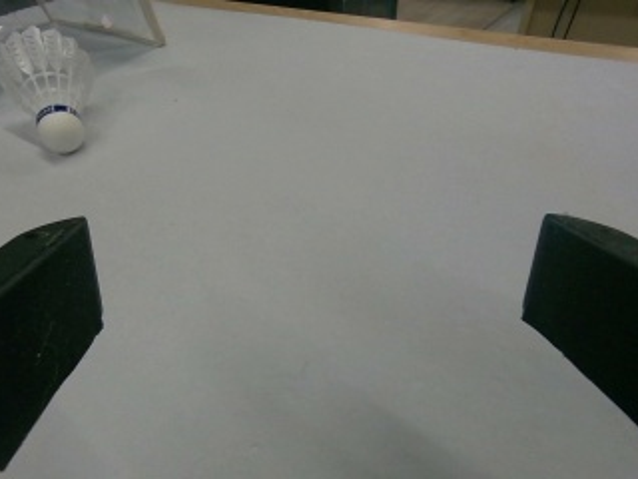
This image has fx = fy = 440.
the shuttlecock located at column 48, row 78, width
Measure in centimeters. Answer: Around 5.6 cm, I'd say.
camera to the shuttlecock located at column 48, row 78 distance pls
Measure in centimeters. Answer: The depth is 27.5 cm.
